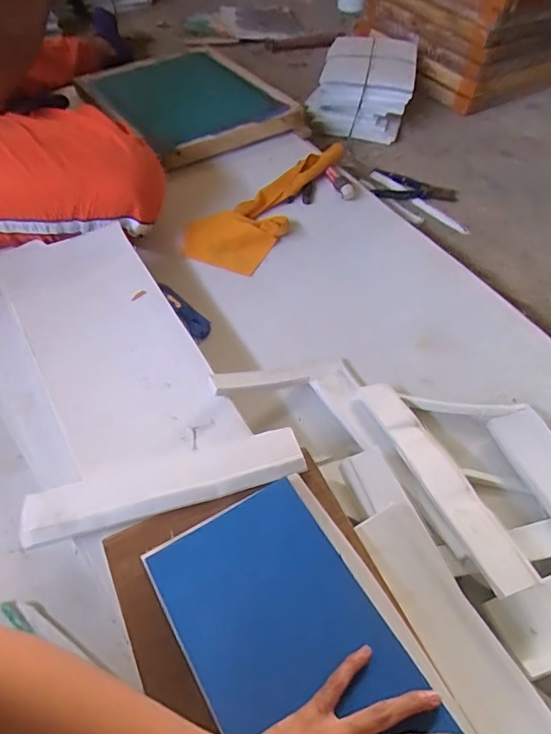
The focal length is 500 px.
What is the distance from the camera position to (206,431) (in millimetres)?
567

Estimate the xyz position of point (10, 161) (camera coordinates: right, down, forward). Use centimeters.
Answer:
(-40.4, -31.3, 76.7)

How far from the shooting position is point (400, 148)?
1.25 meters

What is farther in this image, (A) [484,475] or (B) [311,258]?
(B) [311,258]

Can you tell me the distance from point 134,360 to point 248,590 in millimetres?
322

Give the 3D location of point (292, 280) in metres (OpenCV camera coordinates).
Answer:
(0.029, -0.143, 0.835)

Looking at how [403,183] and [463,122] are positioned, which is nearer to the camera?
[403,183]

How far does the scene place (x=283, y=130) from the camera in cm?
112.4

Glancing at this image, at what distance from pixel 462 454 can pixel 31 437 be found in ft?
1.72

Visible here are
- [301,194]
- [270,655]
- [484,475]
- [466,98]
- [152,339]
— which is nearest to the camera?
[270,655]

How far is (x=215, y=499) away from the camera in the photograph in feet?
1.68

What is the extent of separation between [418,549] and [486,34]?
48.80 inches

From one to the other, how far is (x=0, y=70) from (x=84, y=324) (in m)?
0.42

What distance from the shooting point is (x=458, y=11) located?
1329 millimetres

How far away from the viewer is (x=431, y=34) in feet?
4.72

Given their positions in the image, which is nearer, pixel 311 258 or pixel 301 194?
pixel 311 258

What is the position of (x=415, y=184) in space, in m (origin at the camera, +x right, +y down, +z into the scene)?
(0.310, -0.404, 1.115)

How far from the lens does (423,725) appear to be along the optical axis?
369mm

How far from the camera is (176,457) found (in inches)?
21.79

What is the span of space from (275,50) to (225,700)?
181.8 centimetres

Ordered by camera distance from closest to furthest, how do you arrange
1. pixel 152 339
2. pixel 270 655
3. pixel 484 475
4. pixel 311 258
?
pixel 270 655, pixel 484 475, pixel 152 339, pixel 311 258

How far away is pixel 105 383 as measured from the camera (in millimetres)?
636

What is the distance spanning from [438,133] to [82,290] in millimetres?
1026
